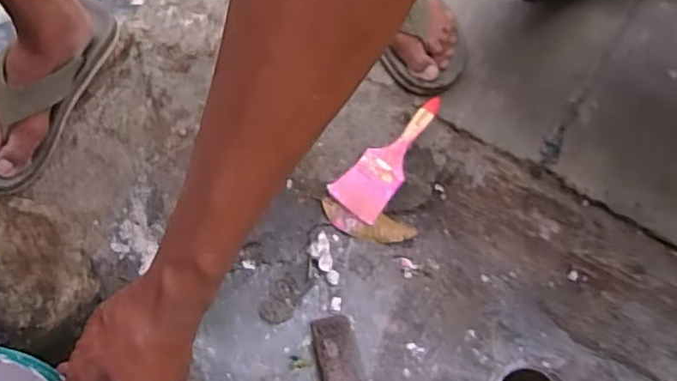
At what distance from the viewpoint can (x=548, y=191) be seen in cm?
78.0

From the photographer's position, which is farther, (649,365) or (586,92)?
(586,92)

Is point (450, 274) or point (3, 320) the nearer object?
point (3, 320)

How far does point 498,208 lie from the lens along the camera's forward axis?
0.78 metres

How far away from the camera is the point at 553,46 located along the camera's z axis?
0.86 metres

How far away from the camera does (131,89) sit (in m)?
0.73

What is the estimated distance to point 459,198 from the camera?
2.564 feet

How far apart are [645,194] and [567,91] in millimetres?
165

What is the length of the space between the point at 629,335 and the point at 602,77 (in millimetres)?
337

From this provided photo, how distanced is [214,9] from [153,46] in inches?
4.01

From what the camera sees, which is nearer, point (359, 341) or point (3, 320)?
point (3, 320)

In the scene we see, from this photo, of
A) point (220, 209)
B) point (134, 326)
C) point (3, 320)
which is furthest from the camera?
point (3, 320)

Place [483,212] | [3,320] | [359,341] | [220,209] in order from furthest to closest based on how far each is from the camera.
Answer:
[483,212] > [359,341] > [3,320] > [220,209]

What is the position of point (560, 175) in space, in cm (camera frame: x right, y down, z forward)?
(27.4, -1.4, 78.4)

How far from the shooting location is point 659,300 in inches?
30.18

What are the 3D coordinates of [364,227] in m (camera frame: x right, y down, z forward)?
(0.029, 0.050, 0.752)

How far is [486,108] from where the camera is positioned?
81.0cm

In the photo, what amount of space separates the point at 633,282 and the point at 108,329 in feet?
2.20

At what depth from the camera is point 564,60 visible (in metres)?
0.86

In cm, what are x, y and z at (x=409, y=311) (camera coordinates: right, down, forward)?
(8.6, 15.2, 73.1)

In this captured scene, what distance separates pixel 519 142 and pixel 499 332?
0.25m

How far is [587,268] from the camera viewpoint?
0.76 m

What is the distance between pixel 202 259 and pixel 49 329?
0.39 meters
